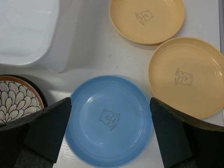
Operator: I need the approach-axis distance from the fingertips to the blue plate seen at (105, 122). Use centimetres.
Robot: around 5 centimetres
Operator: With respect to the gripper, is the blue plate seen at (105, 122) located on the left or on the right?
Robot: left
